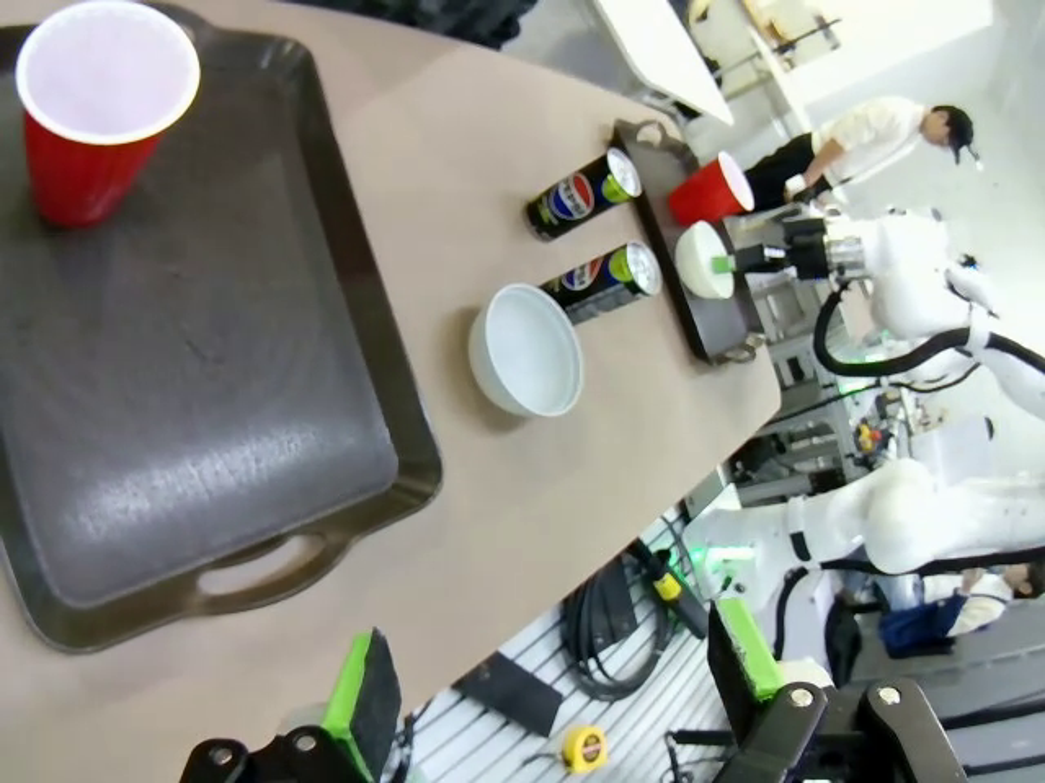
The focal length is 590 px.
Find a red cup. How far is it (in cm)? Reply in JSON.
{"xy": [715, 194], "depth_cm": 83.5}
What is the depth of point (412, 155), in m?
0.508
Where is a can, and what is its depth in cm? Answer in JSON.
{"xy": [608, 183], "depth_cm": 54.0}
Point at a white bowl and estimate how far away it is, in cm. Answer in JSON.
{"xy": [524, 349], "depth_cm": 53.0}
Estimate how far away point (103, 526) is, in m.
0.261
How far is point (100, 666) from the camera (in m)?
0.238
